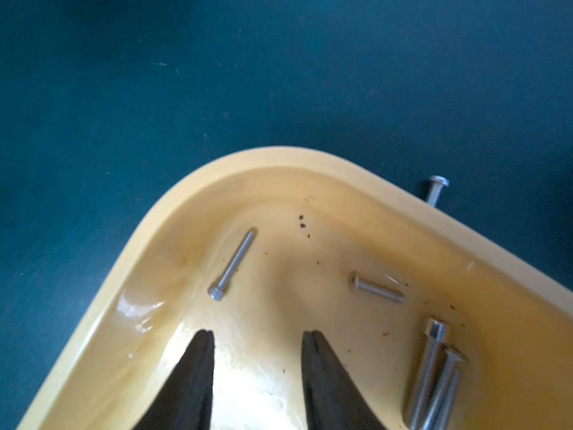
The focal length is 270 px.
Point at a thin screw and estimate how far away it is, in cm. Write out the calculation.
Position in the image: (356, 284)
Edge pixels: (348, 278), (400, 303)
Size in pixels = √((400 - 348)² + (303 - 278)²) = 58 px
Actual size ≈ 2.7 cm
Distance = focal length · actual size / size in pixels = 270 · 2.7 / 58 = 12.6 cm
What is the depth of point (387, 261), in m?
0.137
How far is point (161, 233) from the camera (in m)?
0.086
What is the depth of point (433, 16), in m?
0.155
